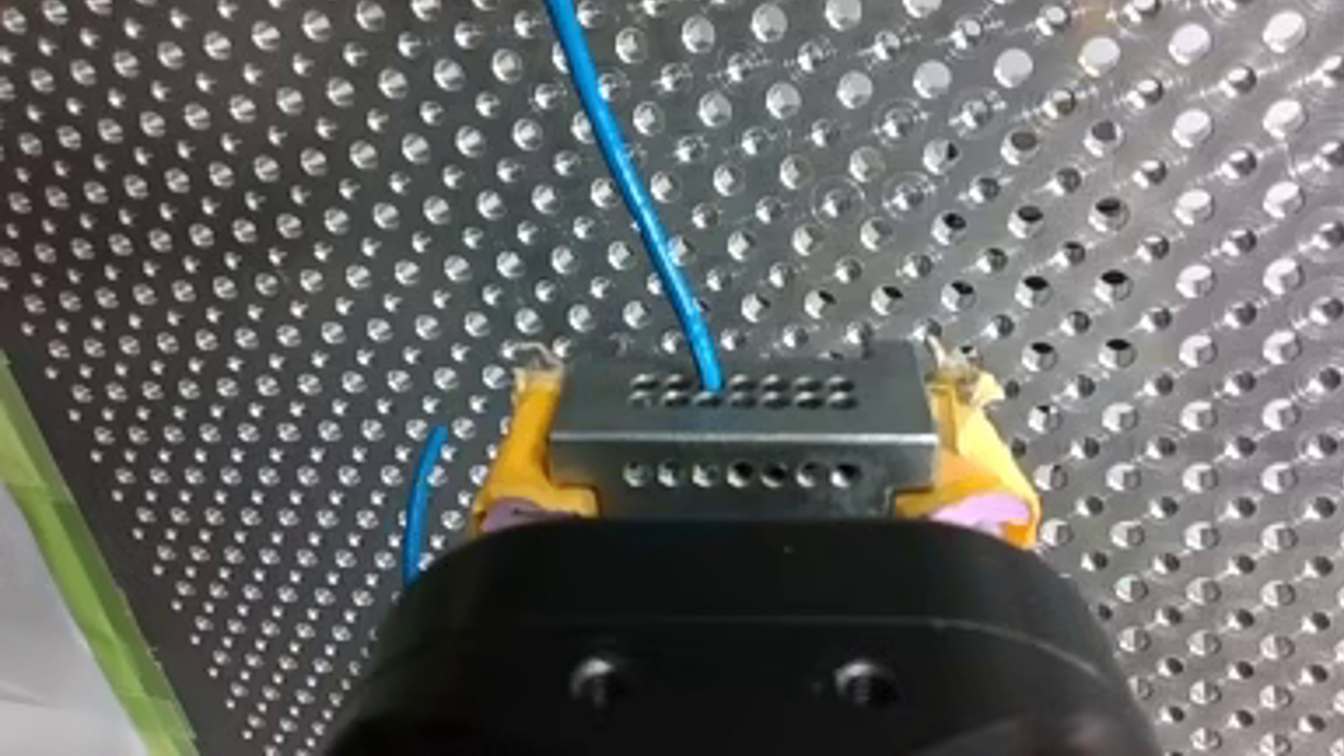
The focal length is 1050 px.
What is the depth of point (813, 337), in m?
0.314
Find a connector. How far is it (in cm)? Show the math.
Pixel: (701, 456)
Edges: (543, 451), (931, 425)
Span in pixels = √((931 - 543)² + (451 - 425)²) = 389 px
True span ≈ 4.3 cm
Distance = focal length · true span / span in pixels = 1050 · 4.3 / 389 = 11.6 cm
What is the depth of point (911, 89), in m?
0.272
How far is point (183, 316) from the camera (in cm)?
39.1
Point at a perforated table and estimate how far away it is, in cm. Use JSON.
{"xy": [1188, 180], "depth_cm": 26.1}
